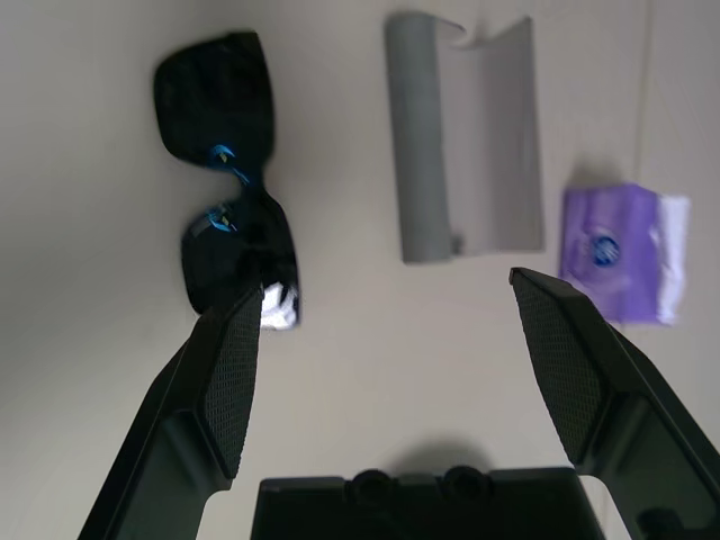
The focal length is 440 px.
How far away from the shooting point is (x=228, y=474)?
3.57 inches

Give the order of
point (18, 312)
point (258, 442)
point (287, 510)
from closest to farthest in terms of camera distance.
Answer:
point (287, 510) < point (18, 312) < point (258, 442)

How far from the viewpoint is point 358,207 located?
0.902ft

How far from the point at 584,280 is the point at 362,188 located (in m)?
0.23

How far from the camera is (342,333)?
0.27 metres

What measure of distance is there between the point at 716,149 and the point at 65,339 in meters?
0.85

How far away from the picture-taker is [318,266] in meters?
0.26

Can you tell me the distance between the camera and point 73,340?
7.38 inches

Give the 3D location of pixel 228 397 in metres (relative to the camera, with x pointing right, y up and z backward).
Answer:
(-0.027, -0.028, -0.095)

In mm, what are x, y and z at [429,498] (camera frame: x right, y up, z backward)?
(11, -33, -62)

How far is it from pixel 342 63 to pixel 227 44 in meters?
0.08

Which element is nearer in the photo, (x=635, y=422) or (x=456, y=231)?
(x=635, y=422)

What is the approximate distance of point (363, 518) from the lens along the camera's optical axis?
0.06 metres

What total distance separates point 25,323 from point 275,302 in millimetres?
105

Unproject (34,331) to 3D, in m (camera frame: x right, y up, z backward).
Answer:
(-0.132, -0.026, -0.179)

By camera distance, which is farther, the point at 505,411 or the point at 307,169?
the point at 505,411

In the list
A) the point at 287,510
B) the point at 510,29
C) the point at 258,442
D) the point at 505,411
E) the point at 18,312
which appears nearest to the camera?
the point at 287,510

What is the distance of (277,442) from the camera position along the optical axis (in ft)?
0.80

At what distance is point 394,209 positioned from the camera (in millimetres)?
292

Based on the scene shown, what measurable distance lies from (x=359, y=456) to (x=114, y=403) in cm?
15.0

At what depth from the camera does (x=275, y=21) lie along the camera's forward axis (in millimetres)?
240

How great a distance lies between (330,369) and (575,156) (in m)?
0.33

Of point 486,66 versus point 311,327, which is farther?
point 486,66
